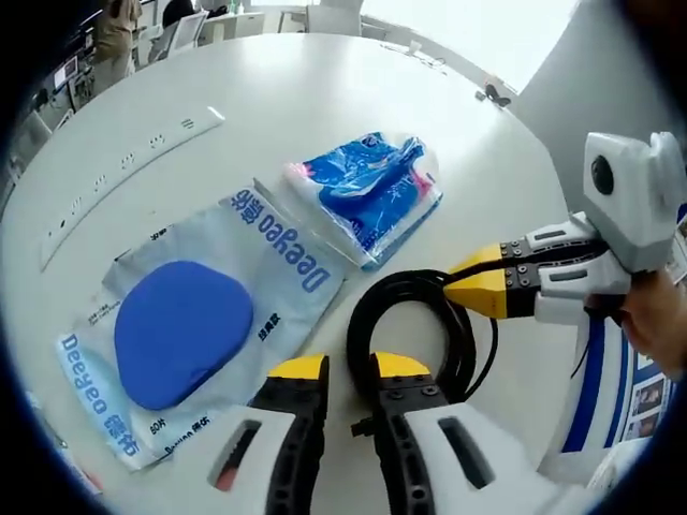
The distance from the camera to the white desk located at <323, 97> is 26 cm.
Pixel <441, 209> lies at roughly 21 cm from the camera.
The distance from the camera to pixel <221, 167> is 16 cm.
In this photo, of pixel <471, 298> and pixel <429, 262>, the one closer to the camera is pixel <471, 298>.
The real-world distance between the white desk located at <323, 97> and pixel <429, 262> is approximately 27 cm.
The depth of pixel <412, 141> is 19 cm.
Looking through the camera, pixel <375, 231> is about 17 cm away.
